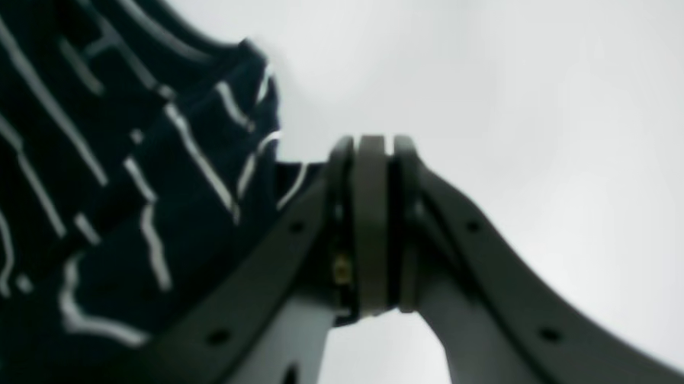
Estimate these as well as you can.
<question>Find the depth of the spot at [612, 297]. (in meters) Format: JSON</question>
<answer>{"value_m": 0.251}</answer>
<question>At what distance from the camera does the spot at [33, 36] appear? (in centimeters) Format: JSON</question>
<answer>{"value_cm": 26.5}</answer>
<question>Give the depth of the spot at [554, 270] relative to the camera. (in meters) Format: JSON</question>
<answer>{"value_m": 0.252}</answer>
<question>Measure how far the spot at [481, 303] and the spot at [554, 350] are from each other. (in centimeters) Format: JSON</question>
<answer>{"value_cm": 1.4}</answer>
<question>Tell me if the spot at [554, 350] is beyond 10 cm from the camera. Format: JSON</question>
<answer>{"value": false}</answer>
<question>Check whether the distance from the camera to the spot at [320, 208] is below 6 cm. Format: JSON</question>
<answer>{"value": false}</answer>
